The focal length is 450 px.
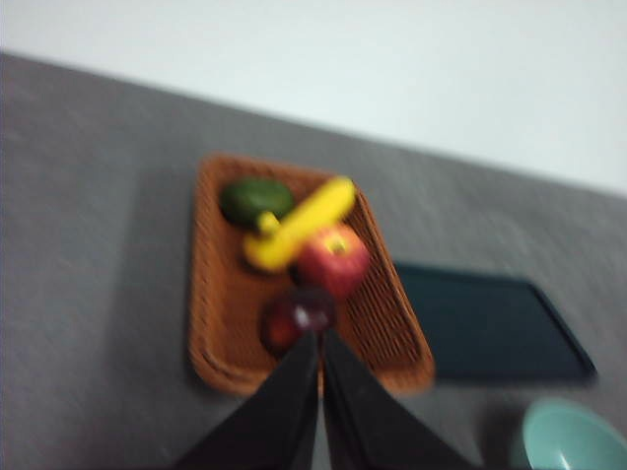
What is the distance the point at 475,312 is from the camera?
0.537 metres

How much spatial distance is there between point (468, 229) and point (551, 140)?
378 mm

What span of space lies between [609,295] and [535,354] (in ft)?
0.852

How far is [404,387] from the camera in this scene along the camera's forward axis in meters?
0.344

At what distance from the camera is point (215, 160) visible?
49.3 centimetres

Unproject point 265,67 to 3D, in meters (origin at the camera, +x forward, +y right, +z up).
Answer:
(0.713, -0.076, 0.266)

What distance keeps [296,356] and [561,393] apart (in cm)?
49.0

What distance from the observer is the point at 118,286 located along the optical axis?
402 mm

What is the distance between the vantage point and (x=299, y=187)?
0.537 m

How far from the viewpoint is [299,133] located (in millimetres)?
749

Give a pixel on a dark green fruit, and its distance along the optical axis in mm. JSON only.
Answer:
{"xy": [255, 201], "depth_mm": 473}

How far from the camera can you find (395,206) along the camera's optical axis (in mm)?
669

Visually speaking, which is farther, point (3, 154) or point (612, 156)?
point (612, 156)

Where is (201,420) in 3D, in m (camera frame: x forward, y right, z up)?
(0.336, -0.083, -0.138)

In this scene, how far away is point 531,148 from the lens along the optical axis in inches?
36.16

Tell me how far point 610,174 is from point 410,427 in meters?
1.149

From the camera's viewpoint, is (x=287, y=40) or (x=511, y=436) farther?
(x=287, y=40)

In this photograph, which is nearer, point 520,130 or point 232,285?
point 232,285
